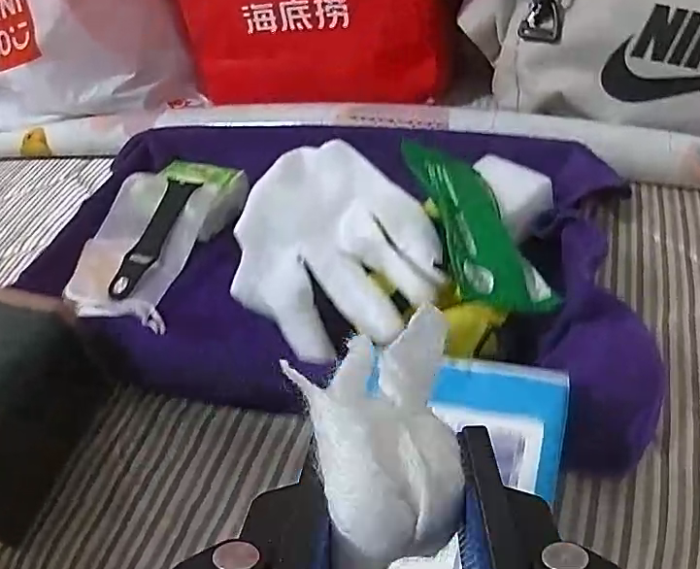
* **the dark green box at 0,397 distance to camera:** 0.248m
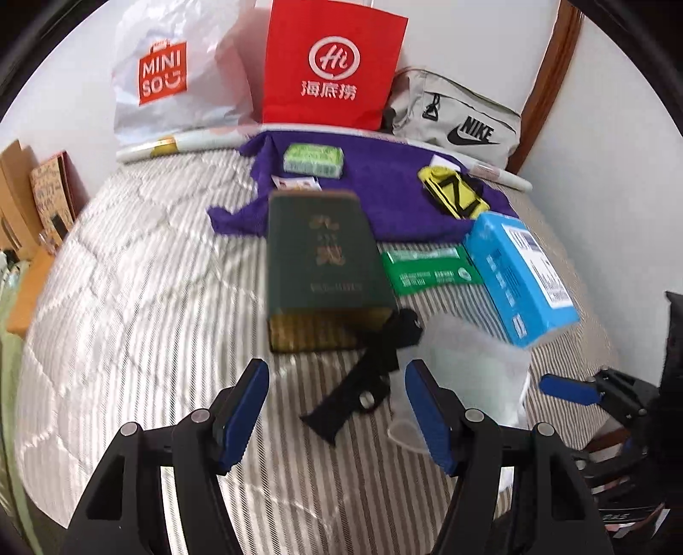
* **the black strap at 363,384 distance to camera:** 0.186m
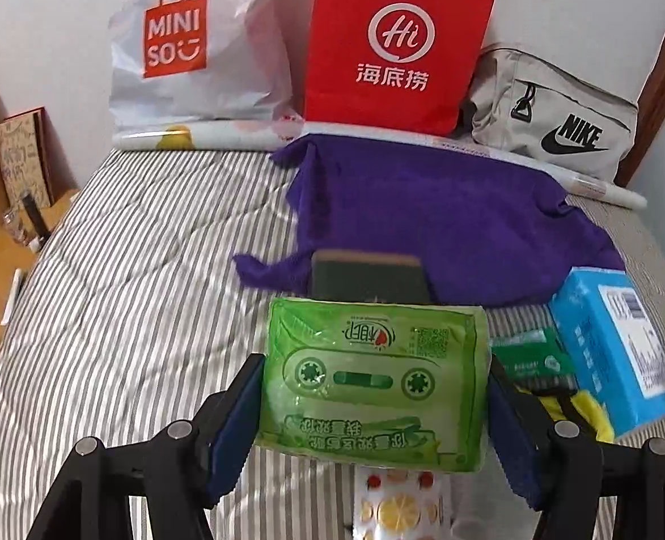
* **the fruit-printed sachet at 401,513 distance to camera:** 0.172m
